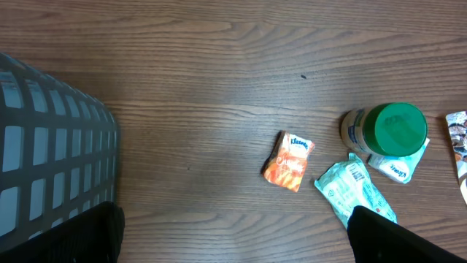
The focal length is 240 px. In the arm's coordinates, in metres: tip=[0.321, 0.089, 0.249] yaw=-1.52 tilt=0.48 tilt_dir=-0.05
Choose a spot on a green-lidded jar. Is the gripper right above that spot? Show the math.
Green-lidded jar: at (384, 128)
Where the gripper would land: (224, 157)
Error right in the picture: about 0.187 m
Error up in the picture: about 0.042 m
Picture right, in the arm's axes = (cos(yaw), sin(yaw)) = (cos(-1.52), sin(-1.52)) = (0.051, -0.999)
Picture up, in the arm's axes = (-sin(yaw), cos(yaw)) = (0.999, 0.051)
Move = error right * picture right + error up * picture up = 0.187 * (0.051, -0.999) + 0.042 * (0.999, 0.051) = (0.051, -0.185) m
New position = tip + move = (0.321, 0.089) + (0.051, -0.185) = (0.372, -0.096) m
Distance to move = sqrt(0.051^2 + (-0.185)^2) = 0.192 m
Lined up (within 0.02 m)? 0.192 >= 0.02, so no
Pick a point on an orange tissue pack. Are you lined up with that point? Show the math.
Orange tissue pack: at (284, 171)
Where the gripper would land: (224, 157)
Error right in the picture: about 0.083 m
Error up in the picture: about -0.016 m
Picture right, in the arm's axes = (cos(yaw), sin(yaw)) = (cos(-1.52), sin(-1.52)) = (0.051, -0.999)
Picture up, in the arm's axes = (-sin(yaw), cos(yaw)) = (0.999, 0.051)
Move = error right * picture right + error up * picture up = 0.083 * (0.051, -0.999) + (-0.016) * (0.999, 0.051) = (-0.012, -0.084) m
New position = tip + move = (0.321, 0.089) + (-0.012, -0.084) = (0.309, 0.005) m
Distance to move = sqrt((-0.012)^2 + (-0.084)^2) = 0.085 m
Lined up (within 0.02 m)? 0.085 >= 0.02, so no
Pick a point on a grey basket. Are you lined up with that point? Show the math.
Grey basket: at (60, 131)
Where the gripper would land: (224, 157)
Error right in the picture: about -0.136 m
Error up in the picture: about 0.034 m
Picture right, in the arm's axes = (cos(yaw), sin(yaw)) = (cos(-1.52), sin(-1.52)) = (0.051, -0.999)
Picture up, in the arm's axes = (-sin(yaw), cos(yaw)) = (0.999, 0.051)
Move = error right * picture right + error up * picture up = -0.136 * (0.051, -0.999) + 0.034 * (0.999, 0.051) = (0.027, 0.138) m
New position = tip + move = (0.321, 0.089) + (0.027, 0.138) = (0.348, 0.227) m
Distance to move = sqrt(0.027^2 + 0.138^2) = 0.141 m
Lined up (within 0.02 m)? 0.141 >= 0.02, so no
